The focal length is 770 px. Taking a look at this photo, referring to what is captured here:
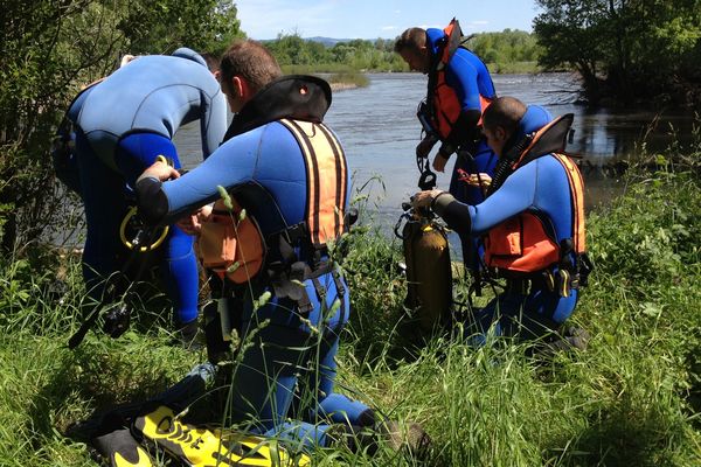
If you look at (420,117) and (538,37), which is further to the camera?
(538,37)

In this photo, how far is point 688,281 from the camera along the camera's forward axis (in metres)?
4.66

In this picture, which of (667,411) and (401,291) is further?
(401,291)

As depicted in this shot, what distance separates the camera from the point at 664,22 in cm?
3095

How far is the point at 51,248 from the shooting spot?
5.18m

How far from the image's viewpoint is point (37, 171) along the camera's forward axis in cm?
488

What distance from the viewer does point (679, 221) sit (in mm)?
5547

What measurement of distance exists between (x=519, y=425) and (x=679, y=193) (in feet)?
13.1

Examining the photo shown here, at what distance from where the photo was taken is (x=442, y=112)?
5102 millimetres

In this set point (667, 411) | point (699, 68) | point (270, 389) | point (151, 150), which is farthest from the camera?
point (699, 68)

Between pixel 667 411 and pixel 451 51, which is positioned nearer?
pixel 667 411

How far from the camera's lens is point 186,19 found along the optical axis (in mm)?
5684

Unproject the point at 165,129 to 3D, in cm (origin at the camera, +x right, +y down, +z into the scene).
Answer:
(-92, -52, 382)

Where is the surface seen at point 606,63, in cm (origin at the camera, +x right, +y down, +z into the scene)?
(1164, -771, 3506)

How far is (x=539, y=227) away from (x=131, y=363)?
2014 mm

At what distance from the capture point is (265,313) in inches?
106

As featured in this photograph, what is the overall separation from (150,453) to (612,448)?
66.6 inches

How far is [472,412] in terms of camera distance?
2.70 m

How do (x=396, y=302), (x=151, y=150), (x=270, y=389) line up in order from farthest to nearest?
(x=396, y=302), (x=151, y=150), (x=270, y=389)

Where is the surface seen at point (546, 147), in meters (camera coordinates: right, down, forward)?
(0.92, -0.40, 3.62)

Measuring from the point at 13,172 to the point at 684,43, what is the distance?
29493mm

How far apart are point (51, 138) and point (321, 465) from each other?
123 inches

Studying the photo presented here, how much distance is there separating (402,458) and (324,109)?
1.25 m
